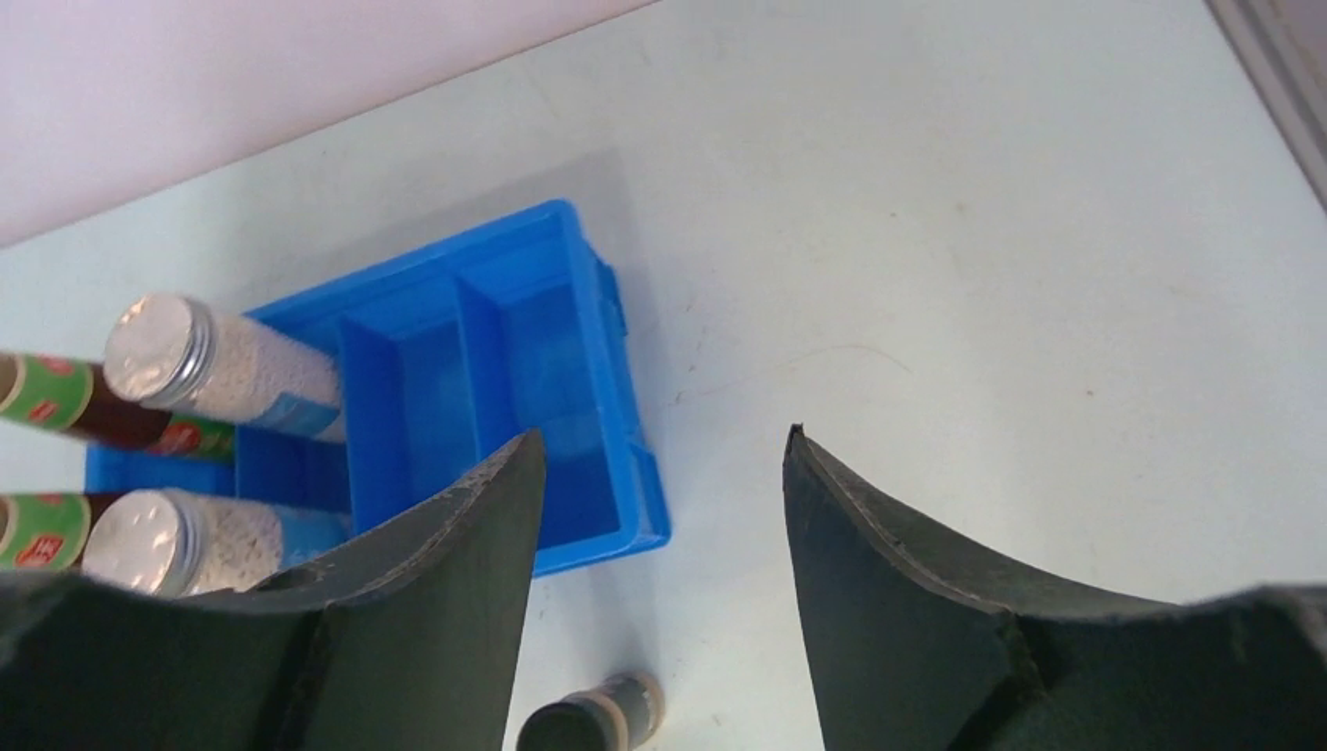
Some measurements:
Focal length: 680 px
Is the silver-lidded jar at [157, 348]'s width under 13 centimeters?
yes
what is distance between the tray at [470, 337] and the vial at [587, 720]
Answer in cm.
22.8
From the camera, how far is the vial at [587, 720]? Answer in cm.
28.8
